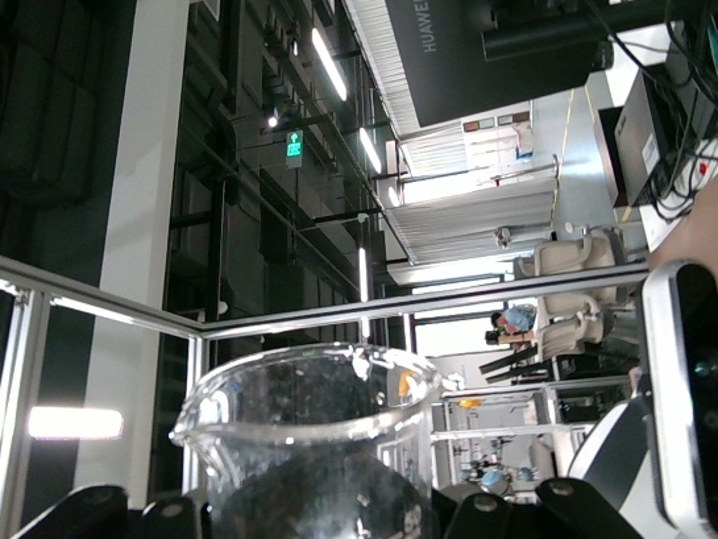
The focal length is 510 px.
### For the log: distance between the surface at <212, 338> and the surface at <7, 482>? A rough figure will do.
0.59 m

### What is the distance between the camera and the surface at <233, 389>? A rough figure will do.
0.13 m

### Which is the closer of the two, the surface at <115, 504> or the surface at <212, 338>?
The surface at <115, 504>

### What is the distance between the camera and the surface at <7, 482>? A rough figure will do.
0.82 m

### What margin of depth does the surface at <4, 403> have over the surface at <539, 537>? A rough figure will do.
0.75 m

### What is the distance between the camera and the surface at <355, 443>? A rough figure will do.
0.10 m

### What's the spatial distance between the surface at <4, 403> and the surface at <233, 389>? A rough figure will do.
0.92 m

